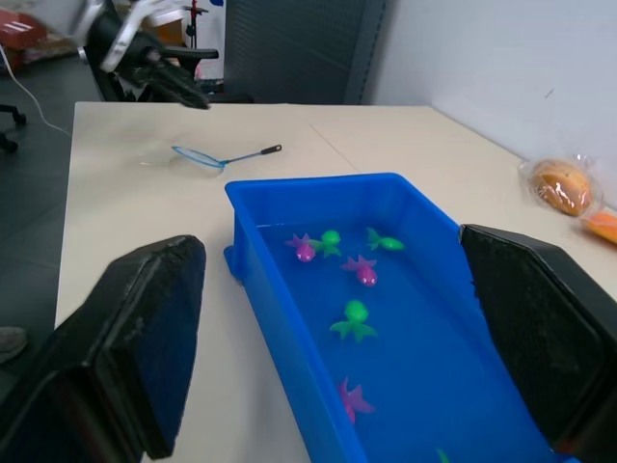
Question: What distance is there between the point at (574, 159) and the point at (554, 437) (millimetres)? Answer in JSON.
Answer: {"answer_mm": 760}

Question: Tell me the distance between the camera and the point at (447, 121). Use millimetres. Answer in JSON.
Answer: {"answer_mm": 861}

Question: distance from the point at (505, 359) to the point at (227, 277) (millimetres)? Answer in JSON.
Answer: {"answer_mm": 274}

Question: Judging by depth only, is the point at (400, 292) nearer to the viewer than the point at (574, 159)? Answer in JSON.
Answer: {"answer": true}

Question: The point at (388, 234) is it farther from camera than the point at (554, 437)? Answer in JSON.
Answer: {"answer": true}

